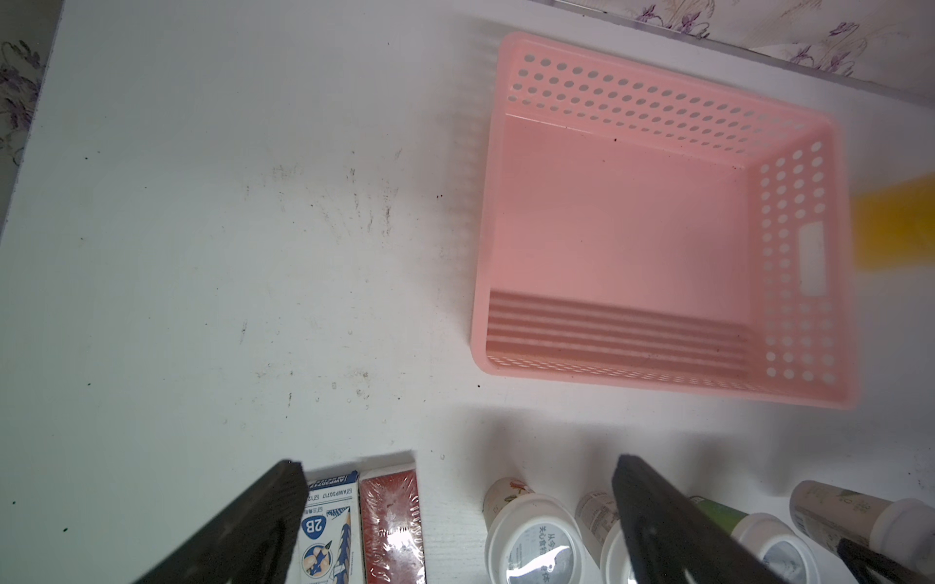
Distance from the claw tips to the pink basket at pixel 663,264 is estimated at 34.3cm.
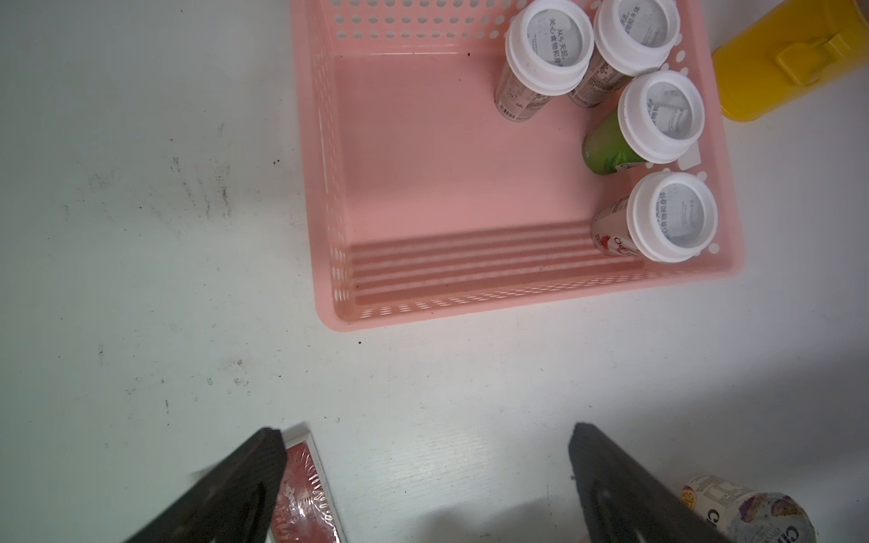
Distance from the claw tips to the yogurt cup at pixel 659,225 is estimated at 25.3cm.
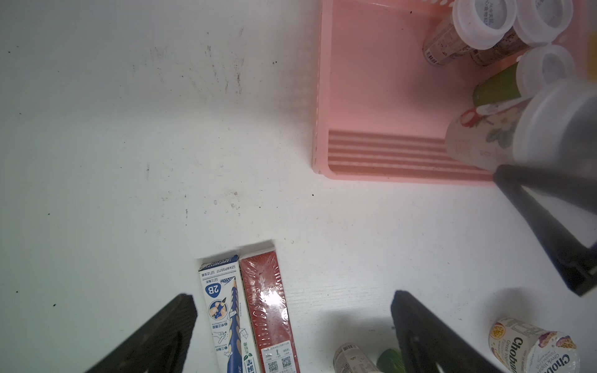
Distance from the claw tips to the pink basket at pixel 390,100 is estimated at 30.2cm.
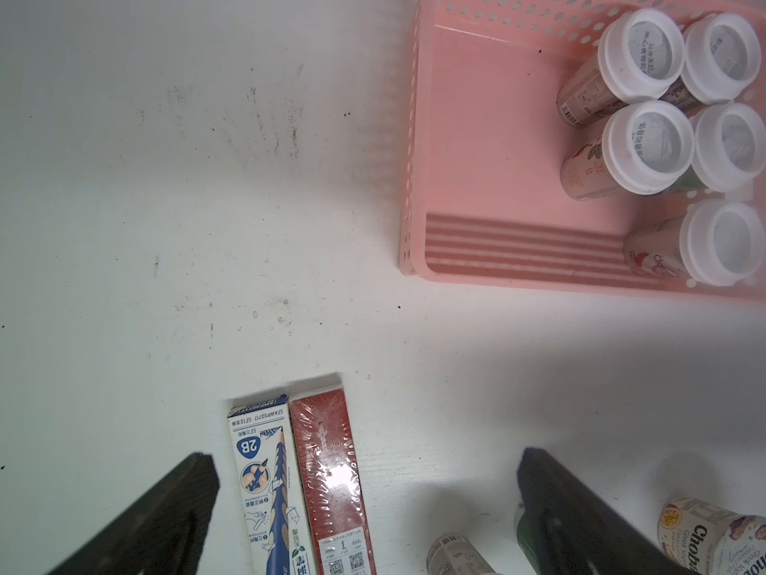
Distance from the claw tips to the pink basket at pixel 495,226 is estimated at 27.9cm.
